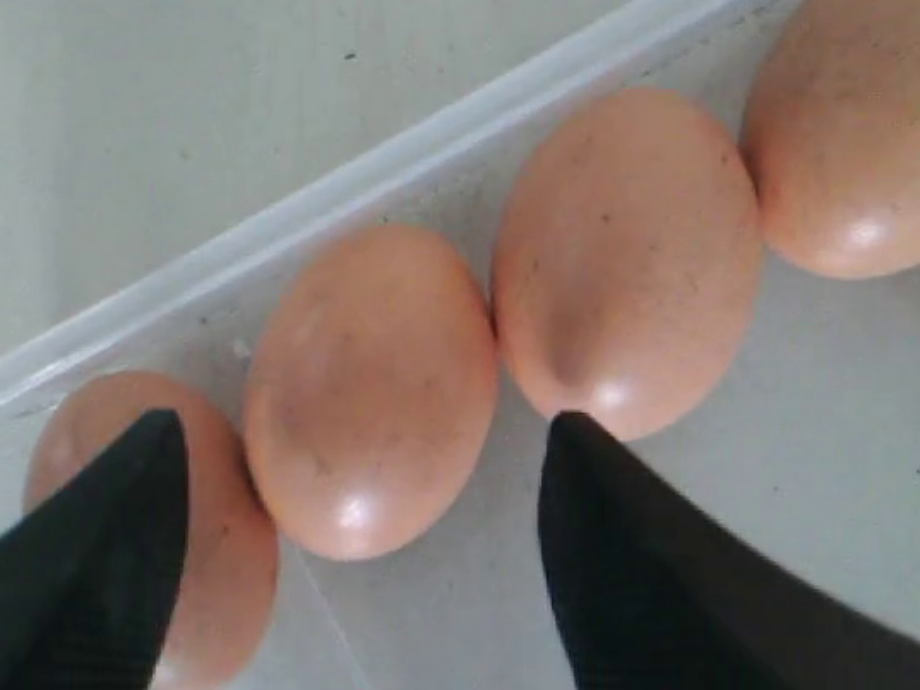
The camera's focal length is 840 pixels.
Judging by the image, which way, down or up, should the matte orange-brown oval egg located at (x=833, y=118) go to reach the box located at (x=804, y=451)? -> down
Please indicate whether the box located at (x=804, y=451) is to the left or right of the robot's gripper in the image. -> right
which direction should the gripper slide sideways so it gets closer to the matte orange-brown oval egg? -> right
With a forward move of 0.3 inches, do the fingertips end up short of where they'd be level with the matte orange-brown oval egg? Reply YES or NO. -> YES
